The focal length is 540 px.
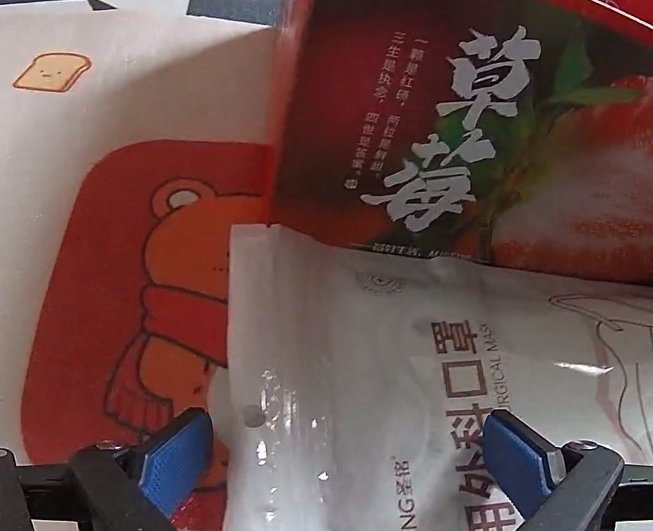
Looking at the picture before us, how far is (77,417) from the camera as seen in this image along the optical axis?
0.157 m

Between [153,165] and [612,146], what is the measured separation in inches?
7.74

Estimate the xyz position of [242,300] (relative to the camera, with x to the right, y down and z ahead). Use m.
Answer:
(-0.029, 0.012, 0.183)

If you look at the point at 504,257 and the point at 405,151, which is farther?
the point at 504,257

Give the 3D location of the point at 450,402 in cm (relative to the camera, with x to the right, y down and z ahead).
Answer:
(4.0, 4.4, 16.7)

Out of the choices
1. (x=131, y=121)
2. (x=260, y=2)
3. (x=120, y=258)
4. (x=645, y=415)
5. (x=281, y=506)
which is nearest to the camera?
(x=281, y=506)

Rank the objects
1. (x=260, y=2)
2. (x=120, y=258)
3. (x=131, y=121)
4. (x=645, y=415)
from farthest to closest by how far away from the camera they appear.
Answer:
(x=260, y=2) → (x=131, y=121) → (x=120, y=258) → (x=645, y=415)

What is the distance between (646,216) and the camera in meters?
0.206

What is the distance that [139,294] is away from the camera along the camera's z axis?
0.193m

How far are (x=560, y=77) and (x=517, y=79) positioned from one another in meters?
0.015

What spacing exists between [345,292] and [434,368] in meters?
0.044

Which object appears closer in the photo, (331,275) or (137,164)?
(331,275)

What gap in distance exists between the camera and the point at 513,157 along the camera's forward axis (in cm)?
18.5

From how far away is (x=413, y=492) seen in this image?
5.75 inches

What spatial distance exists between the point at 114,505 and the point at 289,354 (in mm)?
102

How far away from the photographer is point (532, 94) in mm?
165

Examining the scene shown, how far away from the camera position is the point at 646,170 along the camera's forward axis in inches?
7.34

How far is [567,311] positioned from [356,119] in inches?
4.46

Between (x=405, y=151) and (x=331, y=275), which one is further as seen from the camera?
(x=331, y=275)

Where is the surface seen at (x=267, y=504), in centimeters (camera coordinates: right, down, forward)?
(-1.7, 6.5, 13.7)

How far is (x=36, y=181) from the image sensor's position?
0.715ft

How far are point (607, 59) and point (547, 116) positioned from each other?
0.098 ft

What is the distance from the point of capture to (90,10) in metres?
0.342
